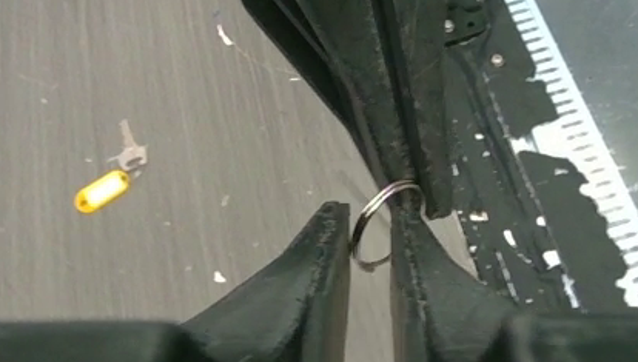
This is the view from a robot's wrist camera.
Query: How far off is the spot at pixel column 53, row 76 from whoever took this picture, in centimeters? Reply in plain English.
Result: In this image, the depth of the spot at pixel column 53, row 76 is roughly 65.6 cm.
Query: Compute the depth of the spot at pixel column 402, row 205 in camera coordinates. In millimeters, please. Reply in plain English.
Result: From the lens, the spot at pixel column 402, row 205 is about 154 mm away.
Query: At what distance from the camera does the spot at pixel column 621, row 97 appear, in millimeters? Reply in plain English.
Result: Along the camera's viewing axis, the spot at pixel column 621, row 97 is 518 mm out.
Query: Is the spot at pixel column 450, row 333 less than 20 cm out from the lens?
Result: yes
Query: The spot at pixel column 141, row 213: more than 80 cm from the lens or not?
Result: no
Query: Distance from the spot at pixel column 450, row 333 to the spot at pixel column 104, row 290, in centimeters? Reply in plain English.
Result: The segment joining the spot at pixel column 104, row 290 and the spot at pixel column 450, row 333 has a length of 51.3 cm.
